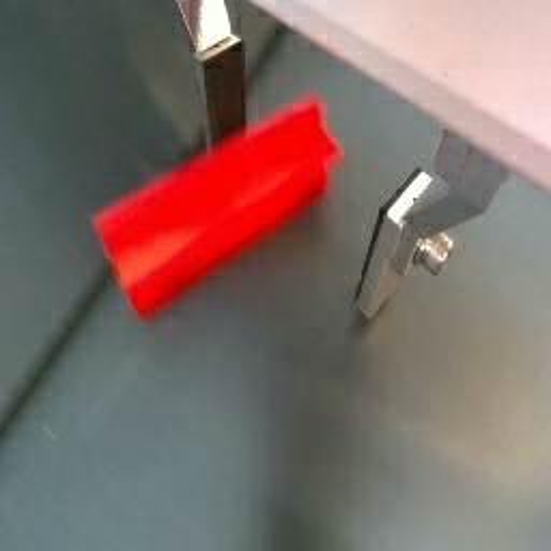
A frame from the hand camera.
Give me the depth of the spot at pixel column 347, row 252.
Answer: It's about 152 millimeters away.
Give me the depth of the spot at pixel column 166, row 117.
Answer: It's about 169 millimeters away.
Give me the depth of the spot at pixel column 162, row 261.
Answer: It's about 125 millimeters away.
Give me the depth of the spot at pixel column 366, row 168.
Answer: It's about 178 millimeters away.
